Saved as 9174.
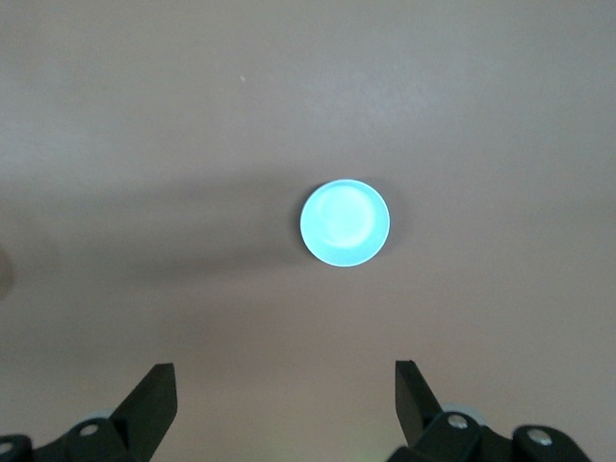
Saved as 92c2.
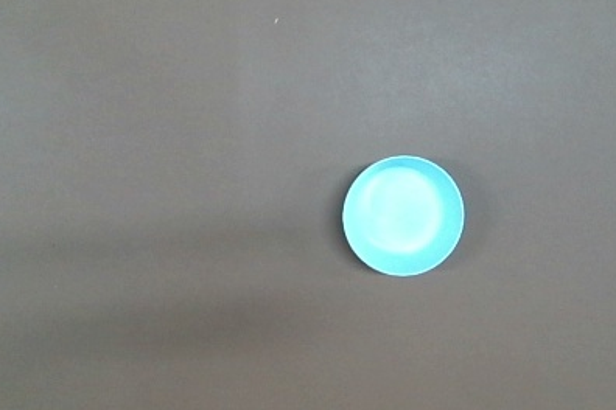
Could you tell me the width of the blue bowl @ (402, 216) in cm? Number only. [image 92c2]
12.5
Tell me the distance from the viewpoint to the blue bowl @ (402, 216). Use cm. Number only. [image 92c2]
63.7
